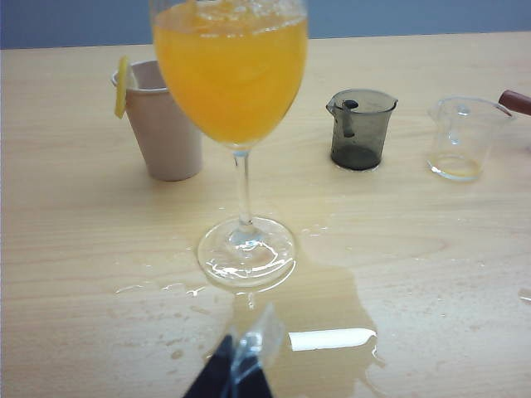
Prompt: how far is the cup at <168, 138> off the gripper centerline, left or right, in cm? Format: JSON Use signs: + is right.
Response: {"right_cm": -8.2}

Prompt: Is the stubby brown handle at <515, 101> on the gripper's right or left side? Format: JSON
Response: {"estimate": "right"}

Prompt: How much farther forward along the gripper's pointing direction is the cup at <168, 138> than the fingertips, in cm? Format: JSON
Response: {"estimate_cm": 24.2}

